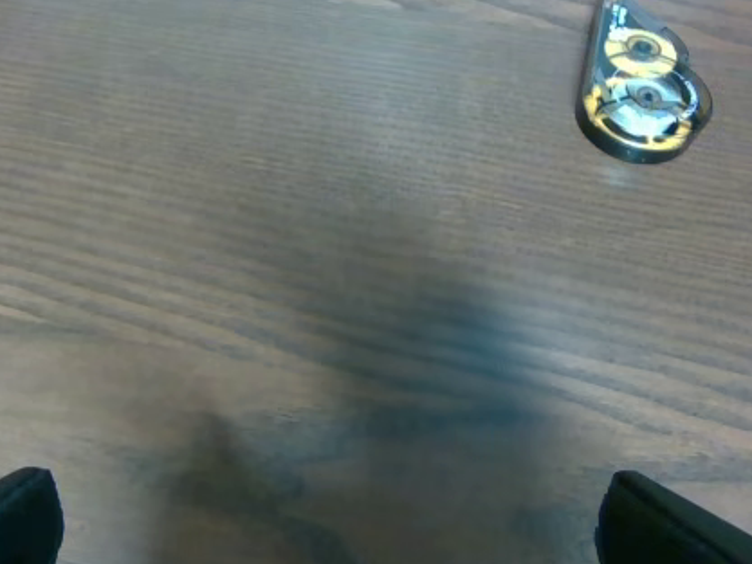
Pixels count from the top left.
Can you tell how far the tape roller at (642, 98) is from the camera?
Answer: Around 22.5 centimeters.
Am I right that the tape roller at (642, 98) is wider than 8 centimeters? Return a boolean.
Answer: False
